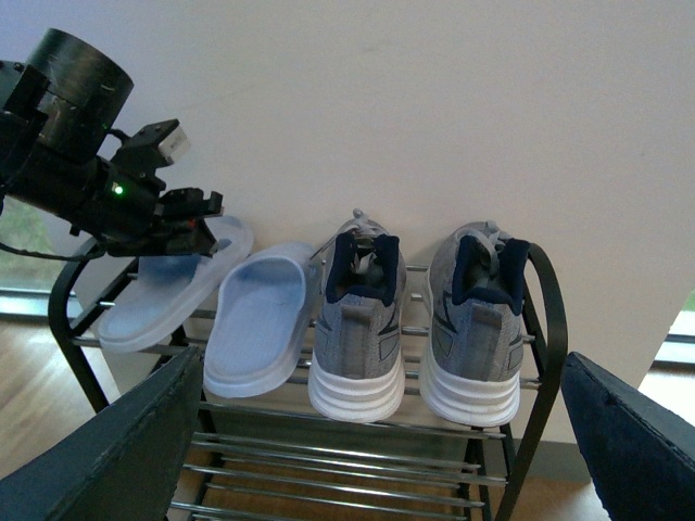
Question: What depth does the camera see point [656, 183] at?
Answer: Approximately 495 mm.

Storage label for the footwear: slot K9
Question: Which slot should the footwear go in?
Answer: The footwear should go in slot K9.

Question: Less than 300 mm from the camera: is that where the white wall at [434, 109] is? True or false?
Answer: false

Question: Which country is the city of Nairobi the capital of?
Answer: Nairobi is the capital of Kenya.

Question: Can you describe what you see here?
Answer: A dark robot arm is reaching over a metal rack that holds a pair of slip-on shoes and a pair of sneakers, in front of a plain wall.

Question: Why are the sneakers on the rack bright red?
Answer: The sneakers aren't bright red; they are grey with white soles.

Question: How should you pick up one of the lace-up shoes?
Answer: Grip the heel collar firmly and lift straight up.

